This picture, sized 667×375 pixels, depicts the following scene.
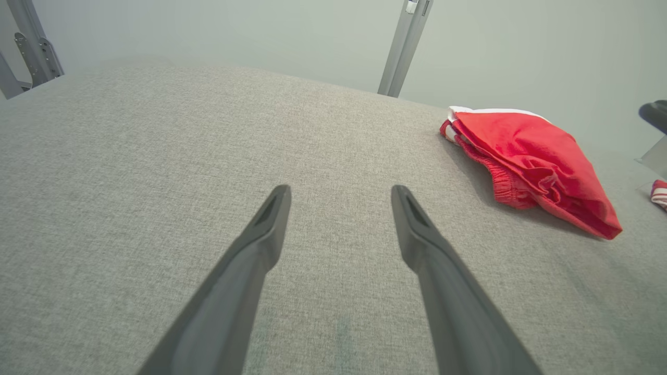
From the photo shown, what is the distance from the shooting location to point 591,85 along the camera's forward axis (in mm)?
730

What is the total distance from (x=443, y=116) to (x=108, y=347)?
0.446 m

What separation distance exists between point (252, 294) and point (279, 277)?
96 mm

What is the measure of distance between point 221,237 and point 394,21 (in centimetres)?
68.8

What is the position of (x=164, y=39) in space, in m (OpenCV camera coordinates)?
(-0.490, -0.389, 0.690)

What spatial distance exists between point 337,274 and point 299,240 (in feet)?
0.117

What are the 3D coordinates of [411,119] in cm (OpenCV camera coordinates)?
(10.7, -8.4, 36.6)

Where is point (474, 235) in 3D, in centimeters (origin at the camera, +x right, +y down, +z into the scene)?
(11.7, 5.0, 21.6)

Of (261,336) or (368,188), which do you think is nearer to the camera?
(261,336)

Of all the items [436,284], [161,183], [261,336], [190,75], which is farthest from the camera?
[190,75]

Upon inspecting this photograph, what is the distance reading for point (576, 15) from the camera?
0.621 meters

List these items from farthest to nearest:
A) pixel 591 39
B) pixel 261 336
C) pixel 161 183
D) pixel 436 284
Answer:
pixel 591 39 > pixel 161 183 > pixel 261 336 > pixel 436 284

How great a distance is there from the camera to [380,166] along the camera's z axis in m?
0.261

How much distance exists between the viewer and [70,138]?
21.4cm

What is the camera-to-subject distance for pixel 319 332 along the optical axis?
0.146 meters

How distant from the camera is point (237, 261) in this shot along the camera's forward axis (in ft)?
0.231

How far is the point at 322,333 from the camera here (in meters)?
0.146

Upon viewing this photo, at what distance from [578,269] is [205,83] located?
1.506 feet

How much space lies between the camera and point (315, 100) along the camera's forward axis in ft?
1.170

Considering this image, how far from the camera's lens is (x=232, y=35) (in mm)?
678

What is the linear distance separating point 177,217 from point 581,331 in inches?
11.97

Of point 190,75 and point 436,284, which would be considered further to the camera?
point 190,75
